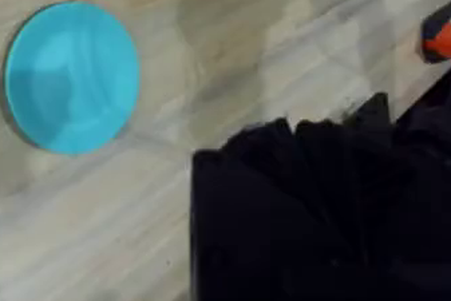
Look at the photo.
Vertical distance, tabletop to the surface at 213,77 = 0 cm
